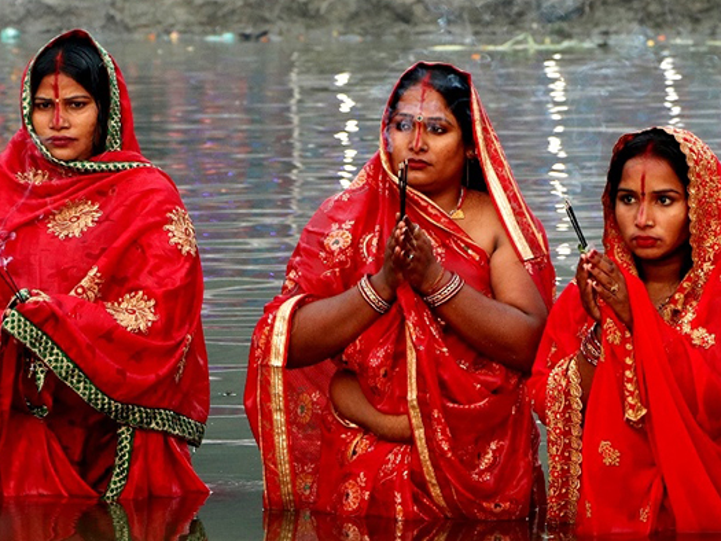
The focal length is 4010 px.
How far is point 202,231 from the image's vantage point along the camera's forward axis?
20.1 m

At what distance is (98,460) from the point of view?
10500 millimetres

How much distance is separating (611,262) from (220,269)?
871cm

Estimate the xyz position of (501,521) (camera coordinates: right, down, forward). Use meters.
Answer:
(0.35, 0.62, 9.91)

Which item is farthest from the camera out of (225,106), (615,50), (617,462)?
(615,50)

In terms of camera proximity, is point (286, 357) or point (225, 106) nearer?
point (286, 357)

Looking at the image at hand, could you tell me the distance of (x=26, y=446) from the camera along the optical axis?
408 inches

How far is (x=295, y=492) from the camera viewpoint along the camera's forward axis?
33.5 ft

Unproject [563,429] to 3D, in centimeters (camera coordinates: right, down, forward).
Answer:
(48, 37, 945)

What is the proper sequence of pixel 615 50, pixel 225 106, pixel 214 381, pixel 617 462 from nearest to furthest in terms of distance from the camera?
pixel 617 462 → pixel 214 381 → pixel 225 106 → pixel 615 50

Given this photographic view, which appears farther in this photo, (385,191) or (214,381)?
(214,381)

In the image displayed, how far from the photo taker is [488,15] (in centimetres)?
4871

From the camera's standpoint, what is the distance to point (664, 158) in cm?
915

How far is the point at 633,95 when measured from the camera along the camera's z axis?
115 feet

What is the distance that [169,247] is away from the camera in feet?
33.1

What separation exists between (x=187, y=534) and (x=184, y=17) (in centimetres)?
3945

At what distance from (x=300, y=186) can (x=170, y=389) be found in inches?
516

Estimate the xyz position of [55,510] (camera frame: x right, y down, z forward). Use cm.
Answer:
(-78, 61, 1026)

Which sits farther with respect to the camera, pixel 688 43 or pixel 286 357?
pixel 688 43

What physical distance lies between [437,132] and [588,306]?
661mm

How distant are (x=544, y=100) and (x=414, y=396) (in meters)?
24.6

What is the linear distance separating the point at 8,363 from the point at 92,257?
0.34m

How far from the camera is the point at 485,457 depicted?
987 centimetres
